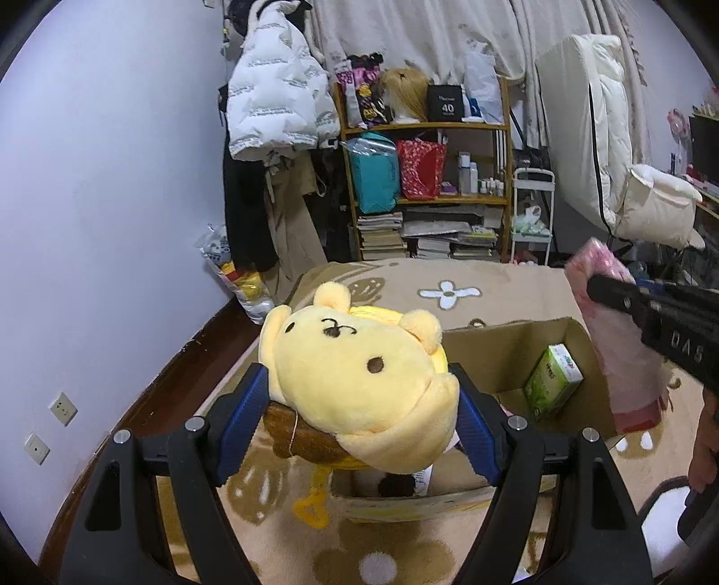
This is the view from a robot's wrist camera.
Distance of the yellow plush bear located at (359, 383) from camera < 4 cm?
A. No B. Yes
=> A
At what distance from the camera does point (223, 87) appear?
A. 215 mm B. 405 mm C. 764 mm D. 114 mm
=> C
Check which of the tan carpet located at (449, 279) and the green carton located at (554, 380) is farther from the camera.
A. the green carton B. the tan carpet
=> B
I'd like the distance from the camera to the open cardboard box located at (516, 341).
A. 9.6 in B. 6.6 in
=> A
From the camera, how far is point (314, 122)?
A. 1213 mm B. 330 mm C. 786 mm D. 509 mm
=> C
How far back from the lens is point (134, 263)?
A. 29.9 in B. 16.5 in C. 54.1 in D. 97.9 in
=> A
